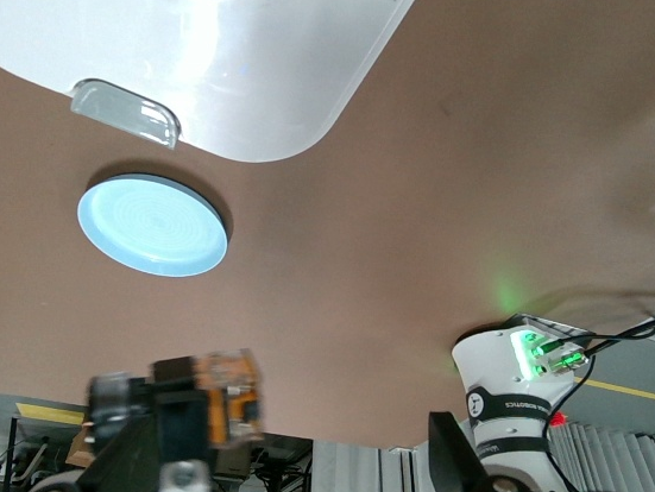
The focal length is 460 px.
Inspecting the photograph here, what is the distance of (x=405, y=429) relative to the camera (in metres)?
1.202

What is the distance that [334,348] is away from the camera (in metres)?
0.858

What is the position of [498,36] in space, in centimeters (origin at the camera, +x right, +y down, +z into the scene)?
(14.9, -18.3, 40.3)

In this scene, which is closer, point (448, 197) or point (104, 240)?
point (448, 197)

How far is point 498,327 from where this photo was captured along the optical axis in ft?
2.563

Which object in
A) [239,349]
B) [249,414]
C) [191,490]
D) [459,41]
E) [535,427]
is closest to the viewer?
[191,490]

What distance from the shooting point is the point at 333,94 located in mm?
281

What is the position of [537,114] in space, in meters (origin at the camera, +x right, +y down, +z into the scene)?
(0.210, -0.131, 0.461)

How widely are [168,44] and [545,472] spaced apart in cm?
69.7

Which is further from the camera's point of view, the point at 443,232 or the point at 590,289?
the point at 590,289

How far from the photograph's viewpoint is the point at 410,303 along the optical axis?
2.406 ft

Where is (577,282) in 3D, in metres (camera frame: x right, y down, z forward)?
(0.368, 0.054, 0.675)

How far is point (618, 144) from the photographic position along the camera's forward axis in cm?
48.7

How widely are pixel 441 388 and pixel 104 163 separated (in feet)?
2.598

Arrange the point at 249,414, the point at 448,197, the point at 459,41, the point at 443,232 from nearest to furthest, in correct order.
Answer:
the point at 249,414 < the point at 459,41 < the point at 448,197 < the point at 443,232

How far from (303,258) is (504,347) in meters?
0.365

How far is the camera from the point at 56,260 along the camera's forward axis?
67.4 centimetres

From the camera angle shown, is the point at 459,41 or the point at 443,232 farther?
the point at 443,232

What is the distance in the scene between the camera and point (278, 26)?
24.9cm

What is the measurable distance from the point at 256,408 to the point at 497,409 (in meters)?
0.519

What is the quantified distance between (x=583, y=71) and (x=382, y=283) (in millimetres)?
376

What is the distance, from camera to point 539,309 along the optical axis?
2.412ft

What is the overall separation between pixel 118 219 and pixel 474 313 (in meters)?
0.555
